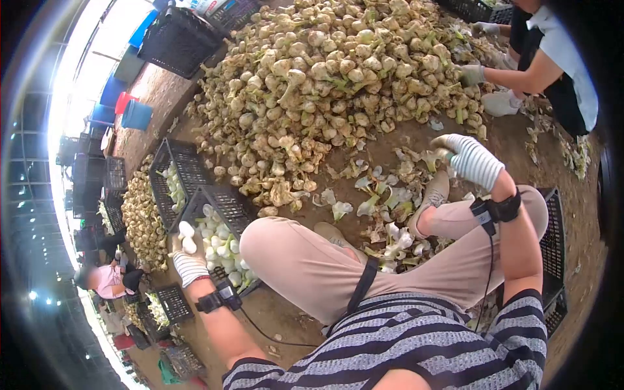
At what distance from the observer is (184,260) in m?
0.36

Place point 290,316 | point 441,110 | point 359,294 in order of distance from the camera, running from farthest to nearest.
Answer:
1. point 290,316
2. point 441,110
3. point 359,294

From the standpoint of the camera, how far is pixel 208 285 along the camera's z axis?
357 millimetres

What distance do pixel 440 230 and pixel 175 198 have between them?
3.968 ft

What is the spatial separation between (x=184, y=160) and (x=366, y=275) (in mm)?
993

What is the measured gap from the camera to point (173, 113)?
106.7 centimetres

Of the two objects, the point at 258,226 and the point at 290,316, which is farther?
the point at 290,316

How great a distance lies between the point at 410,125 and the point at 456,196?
1.042ft

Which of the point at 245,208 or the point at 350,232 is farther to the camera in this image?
the point at 245,208

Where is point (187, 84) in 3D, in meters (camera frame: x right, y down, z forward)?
(-0.805, -0.733, 0.973)

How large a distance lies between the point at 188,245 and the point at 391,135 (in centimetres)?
72.2

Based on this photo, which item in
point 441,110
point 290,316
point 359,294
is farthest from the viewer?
point 290,316

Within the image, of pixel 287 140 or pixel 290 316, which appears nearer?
pixel 287 140

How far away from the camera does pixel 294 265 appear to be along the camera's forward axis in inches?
13.61

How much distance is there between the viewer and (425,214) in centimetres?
53.5

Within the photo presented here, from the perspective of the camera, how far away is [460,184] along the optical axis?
588 millimetres

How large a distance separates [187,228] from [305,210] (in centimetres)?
45.4

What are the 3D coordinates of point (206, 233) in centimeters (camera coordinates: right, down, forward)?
(-45.5, 16.4, 78.2)

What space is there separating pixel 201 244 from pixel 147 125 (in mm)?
1533

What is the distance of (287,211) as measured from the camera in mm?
808

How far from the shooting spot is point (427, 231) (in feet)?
1.71

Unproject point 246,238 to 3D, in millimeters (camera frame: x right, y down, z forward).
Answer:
(-131, 90, 395)

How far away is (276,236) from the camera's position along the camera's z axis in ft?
1.21
